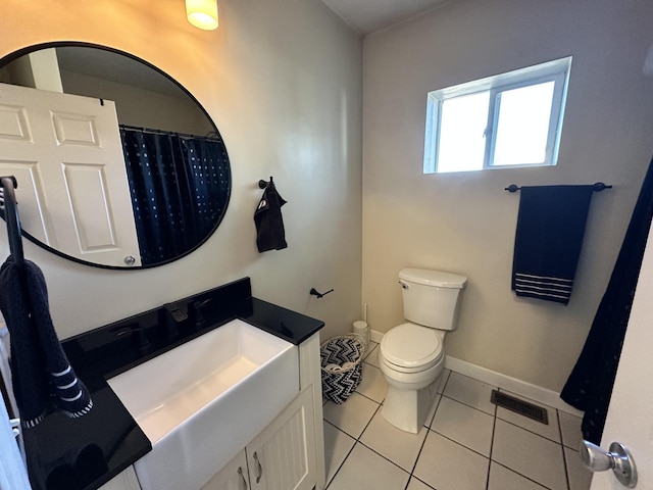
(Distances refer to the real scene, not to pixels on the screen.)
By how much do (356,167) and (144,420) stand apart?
1880 mm

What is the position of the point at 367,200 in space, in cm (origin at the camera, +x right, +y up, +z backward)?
(34, 36, -215)

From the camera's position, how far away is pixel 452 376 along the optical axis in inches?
77.7

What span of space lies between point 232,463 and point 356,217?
169 centimetres

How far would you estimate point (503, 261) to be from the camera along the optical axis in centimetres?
168

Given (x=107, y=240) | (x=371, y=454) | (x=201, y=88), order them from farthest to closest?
(x=371, y=454) > (x=201, y=88) > (x=107, y=240)

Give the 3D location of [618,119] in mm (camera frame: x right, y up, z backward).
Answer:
(1410, 603, -1271)

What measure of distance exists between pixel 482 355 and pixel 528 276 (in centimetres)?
70

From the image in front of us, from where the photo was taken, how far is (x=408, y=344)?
160 centimetres

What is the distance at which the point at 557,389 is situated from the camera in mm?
1657

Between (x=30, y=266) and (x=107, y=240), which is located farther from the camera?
(x=107, y=240)

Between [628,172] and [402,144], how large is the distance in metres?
1.16

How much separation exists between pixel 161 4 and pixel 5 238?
0.96 metres

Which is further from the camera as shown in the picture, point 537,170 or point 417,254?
point 417,254

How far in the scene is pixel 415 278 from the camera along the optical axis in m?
1.83

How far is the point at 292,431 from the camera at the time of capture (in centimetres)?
104

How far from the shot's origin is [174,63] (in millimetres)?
1043

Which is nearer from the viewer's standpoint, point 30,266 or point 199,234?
point 30,266

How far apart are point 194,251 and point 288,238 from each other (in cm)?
55

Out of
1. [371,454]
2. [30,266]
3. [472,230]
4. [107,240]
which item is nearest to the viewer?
[30,266]

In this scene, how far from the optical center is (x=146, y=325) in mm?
1044

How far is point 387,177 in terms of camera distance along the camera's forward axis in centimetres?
201

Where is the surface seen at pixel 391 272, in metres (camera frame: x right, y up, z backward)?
(0.53, -0.22, -2.15)
